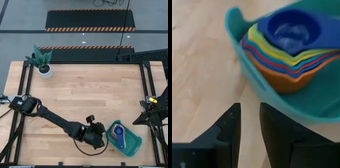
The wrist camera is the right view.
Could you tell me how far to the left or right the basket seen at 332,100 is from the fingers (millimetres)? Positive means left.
-104

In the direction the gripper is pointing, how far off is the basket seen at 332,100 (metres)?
0.071

